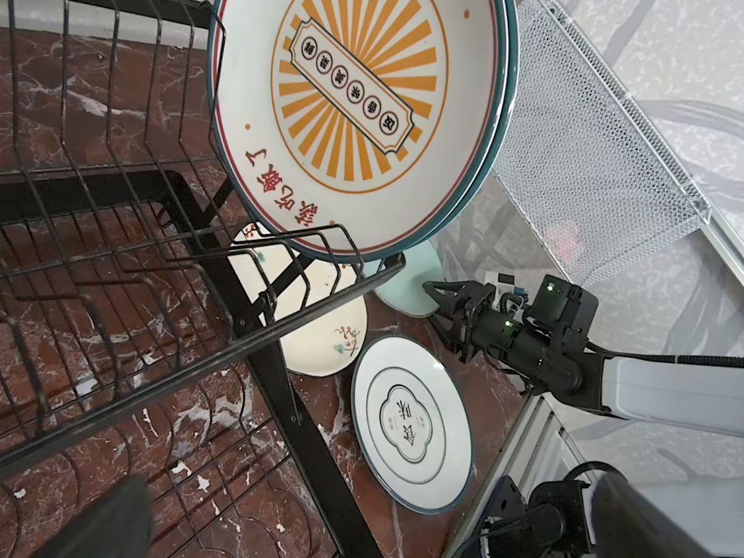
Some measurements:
<question>How far off is the racked sunburst plate at (357, 52) from the fingertips in each gripper direction in inches?</question>
<answer>left by 0.3 in / up by 2.6 in / forward by 8.5 in</answer>
